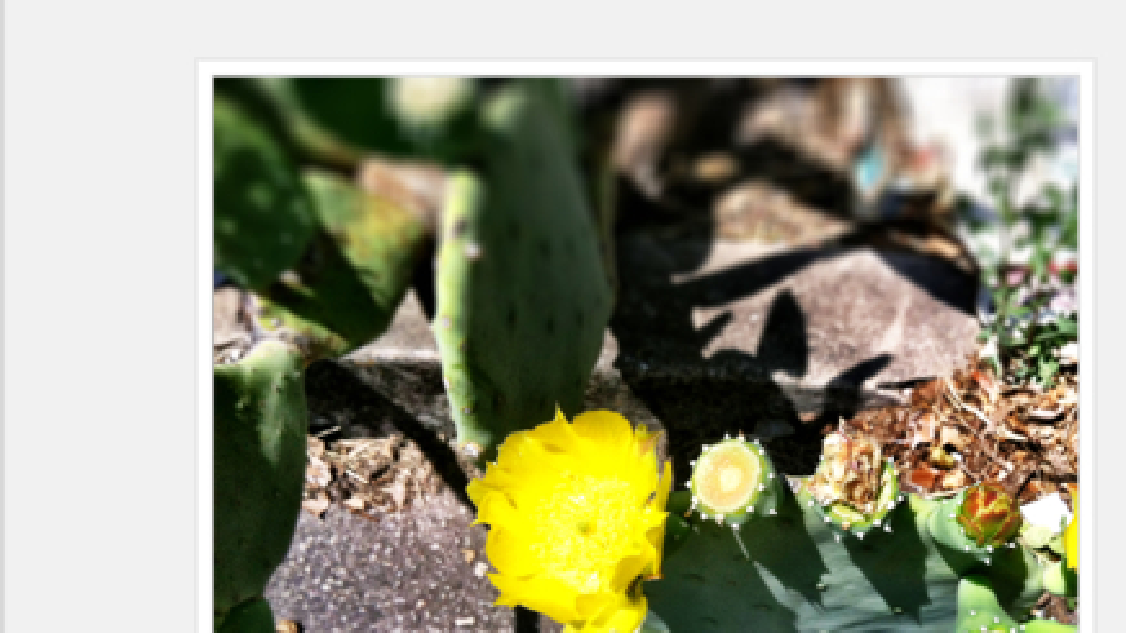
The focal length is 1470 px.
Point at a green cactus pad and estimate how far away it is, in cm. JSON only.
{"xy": [812, 585], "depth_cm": 67.1}
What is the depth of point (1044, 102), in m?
0.626
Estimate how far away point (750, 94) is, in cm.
59.7
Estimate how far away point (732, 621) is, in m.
0.688
